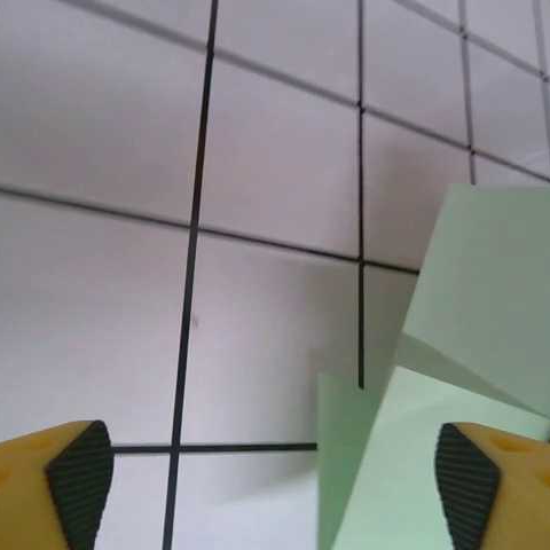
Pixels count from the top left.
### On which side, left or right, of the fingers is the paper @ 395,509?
From what I can see, right.

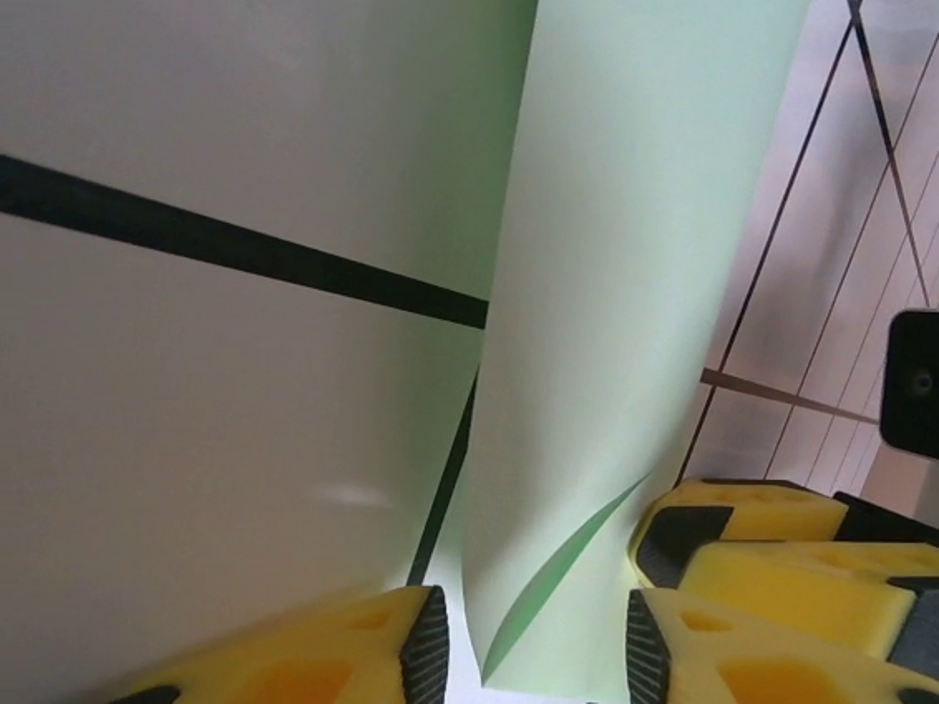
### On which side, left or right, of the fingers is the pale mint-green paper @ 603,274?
From what I can see, right.

